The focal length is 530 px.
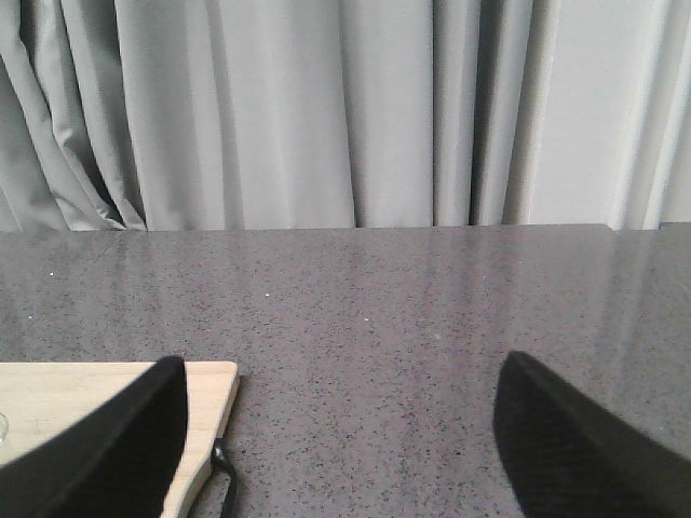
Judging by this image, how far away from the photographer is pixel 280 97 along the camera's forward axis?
2.238ft

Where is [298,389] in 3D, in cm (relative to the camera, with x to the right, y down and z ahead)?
(-4.1, 11.4, 42.8)

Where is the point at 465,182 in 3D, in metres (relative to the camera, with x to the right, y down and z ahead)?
(0.161, -0.089, 0.731)

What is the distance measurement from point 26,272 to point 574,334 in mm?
610

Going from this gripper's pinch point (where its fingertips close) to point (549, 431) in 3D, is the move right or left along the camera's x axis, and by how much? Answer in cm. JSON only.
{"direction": "right", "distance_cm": 3.4}

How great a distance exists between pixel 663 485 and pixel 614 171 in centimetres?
73.1

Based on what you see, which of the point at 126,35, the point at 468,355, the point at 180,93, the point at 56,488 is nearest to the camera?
the point at 56,488

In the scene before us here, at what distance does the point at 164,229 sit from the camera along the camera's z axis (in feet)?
2.449

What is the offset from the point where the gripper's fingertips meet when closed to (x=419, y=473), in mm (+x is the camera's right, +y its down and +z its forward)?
(45, 116, 231)

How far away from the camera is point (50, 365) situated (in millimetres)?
433

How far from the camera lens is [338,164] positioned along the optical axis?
2.349 feet

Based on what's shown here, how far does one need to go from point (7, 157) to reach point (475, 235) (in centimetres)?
62.6

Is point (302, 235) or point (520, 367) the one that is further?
point (302, 235)

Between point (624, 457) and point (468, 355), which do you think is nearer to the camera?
point (624, 457)

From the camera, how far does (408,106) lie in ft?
2.229

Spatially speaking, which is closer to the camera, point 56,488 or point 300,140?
point 56,488

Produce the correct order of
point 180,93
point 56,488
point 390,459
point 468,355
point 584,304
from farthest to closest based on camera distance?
point 180,93, point 584,304, point 468,355, point 390,459, point 56,488

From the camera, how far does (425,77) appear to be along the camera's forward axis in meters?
0.661

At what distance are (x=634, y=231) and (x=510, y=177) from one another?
178 millimetres

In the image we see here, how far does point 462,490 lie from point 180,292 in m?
0.369

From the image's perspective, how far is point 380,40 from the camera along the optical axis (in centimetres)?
65.7

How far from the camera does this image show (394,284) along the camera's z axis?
23.34 inches

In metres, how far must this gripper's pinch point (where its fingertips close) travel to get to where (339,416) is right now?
0.298

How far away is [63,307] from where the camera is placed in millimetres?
556

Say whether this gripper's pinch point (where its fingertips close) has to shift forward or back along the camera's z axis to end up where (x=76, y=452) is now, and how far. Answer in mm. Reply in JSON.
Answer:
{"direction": "back", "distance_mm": 41}

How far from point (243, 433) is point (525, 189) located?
20.71 inches

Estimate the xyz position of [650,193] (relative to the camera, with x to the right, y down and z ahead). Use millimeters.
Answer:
(404, -72, 716)
